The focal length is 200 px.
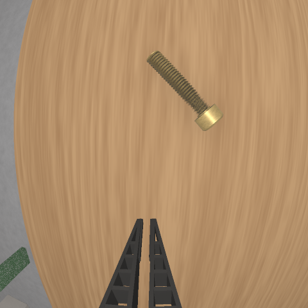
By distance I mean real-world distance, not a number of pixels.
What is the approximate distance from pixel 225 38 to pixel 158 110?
131 mm

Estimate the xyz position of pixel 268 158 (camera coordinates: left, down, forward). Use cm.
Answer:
(-15.0, 0.6, 22.8)

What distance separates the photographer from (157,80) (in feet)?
0.754

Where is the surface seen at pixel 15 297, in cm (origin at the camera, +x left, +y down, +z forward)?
(153.3, 157.5, 136.9)

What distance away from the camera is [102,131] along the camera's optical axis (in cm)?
24.6

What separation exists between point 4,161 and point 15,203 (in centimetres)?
30.8

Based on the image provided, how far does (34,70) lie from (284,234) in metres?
0.461

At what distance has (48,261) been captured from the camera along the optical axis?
0.964 feet

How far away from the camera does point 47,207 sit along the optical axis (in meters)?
0.274

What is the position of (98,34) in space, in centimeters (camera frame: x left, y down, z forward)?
(7.8, -16.4, 22.8)

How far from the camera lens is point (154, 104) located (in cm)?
23.5

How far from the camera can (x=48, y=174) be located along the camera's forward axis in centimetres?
26.5

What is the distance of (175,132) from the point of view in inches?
9.32

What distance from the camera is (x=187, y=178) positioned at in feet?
0.798

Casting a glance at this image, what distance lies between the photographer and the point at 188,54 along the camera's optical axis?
221 millimetres

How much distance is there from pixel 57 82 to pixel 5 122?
1.188 meters

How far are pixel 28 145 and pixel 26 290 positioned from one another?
198.0 cm
